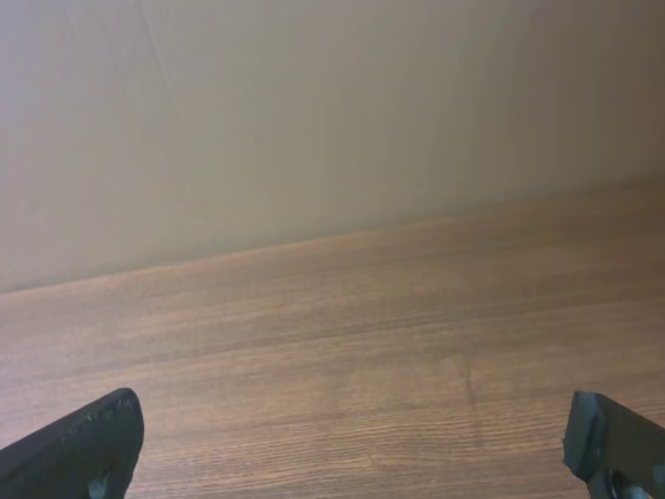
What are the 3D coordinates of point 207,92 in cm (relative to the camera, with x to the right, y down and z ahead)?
(-15.8, -20.0, 58.0)

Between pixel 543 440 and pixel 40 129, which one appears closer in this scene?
pixel 543 440

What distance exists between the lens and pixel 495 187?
620 mm

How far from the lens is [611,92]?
55.7 cm

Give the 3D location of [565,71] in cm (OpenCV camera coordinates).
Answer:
(29.7, -22.6, 54.9)

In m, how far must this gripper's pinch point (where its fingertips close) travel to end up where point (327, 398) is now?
0.278

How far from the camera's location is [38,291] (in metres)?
0.680

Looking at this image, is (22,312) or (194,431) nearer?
(194,431)

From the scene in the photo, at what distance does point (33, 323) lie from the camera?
59.0 centimetres

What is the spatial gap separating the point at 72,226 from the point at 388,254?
1.505 feet

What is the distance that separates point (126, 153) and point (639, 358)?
624mm

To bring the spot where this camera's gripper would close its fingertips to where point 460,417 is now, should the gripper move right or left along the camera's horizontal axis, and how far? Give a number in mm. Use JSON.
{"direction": "right", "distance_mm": 86}

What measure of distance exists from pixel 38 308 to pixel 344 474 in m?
0.531

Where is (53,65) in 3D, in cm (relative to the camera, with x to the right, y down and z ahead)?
(-34.3, -22.7, 57.3)

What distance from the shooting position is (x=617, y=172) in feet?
1.977

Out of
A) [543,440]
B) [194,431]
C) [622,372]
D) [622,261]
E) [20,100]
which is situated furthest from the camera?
[20,100]

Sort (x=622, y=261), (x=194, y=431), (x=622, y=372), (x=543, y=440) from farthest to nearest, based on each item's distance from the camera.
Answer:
(x=622, y=261) → (x=194, y=431) → (x=622, y=372) → (x=543, y=440)

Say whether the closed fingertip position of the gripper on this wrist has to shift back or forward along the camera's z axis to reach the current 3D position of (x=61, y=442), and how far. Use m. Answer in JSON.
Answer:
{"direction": "back", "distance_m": 0.022}

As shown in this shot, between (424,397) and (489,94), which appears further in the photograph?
(489,94)

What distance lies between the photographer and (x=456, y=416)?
315 millimetres

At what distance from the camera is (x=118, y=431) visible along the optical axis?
88mm

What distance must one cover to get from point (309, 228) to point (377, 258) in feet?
0.470

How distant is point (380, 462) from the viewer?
29.6 centimetres

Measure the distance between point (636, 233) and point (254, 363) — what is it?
0.434 metres

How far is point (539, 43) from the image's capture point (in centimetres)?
53.7

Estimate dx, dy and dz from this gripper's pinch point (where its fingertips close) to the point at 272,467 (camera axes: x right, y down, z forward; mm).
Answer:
(-47, 116, 217)

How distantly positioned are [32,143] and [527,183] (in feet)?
2.206
